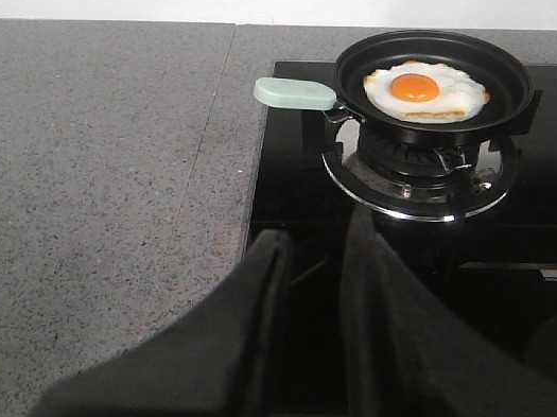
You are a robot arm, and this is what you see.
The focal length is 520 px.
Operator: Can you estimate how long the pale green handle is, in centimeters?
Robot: Tip to tip, the pale green handle measures about 6.2 centimeters.
